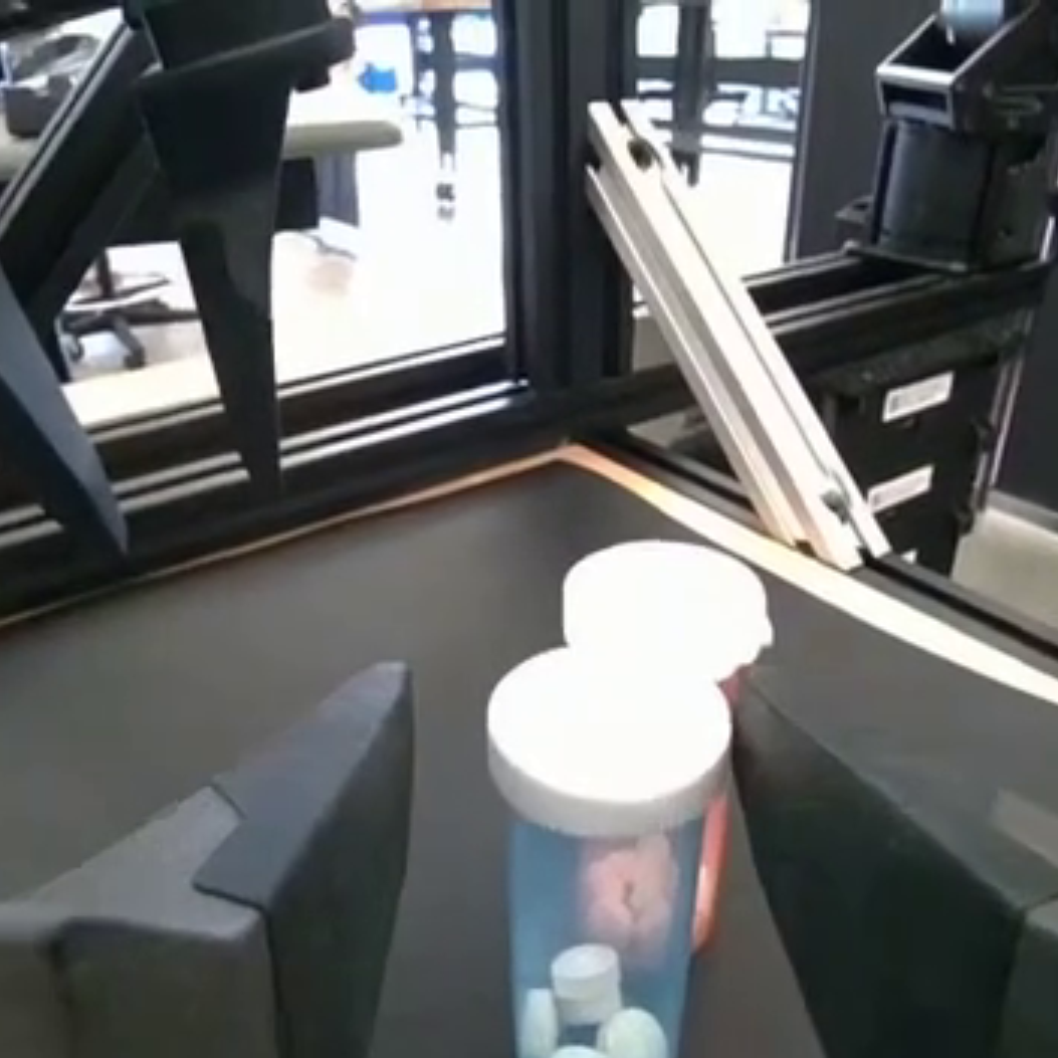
Would a ruler show the white cap at (604, 727) as wider than 5 centimeters?
=> no
The white cap at (604, 727) is how far from the camera? No need to be exact.
=> 11 centimeters
